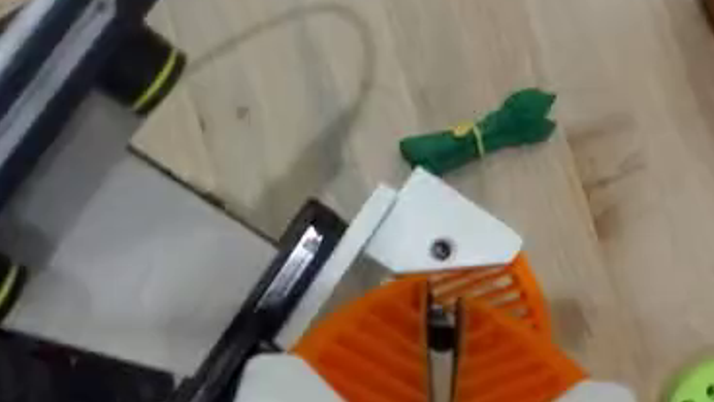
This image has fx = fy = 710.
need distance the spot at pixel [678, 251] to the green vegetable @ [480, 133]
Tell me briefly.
About 154 mm, straight-line.

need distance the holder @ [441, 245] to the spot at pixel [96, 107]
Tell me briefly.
About 142 mm, straight-line.

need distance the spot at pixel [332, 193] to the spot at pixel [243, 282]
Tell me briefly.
About 215 mm, straight-line.

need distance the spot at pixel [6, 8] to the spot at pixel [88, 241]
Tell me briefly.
About 361 mm, straight-line.

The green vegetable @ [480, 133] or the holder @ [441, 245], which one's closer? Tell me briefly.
Going with the holder.

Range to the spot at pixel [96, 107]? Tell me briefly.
It's about 176 mm away.

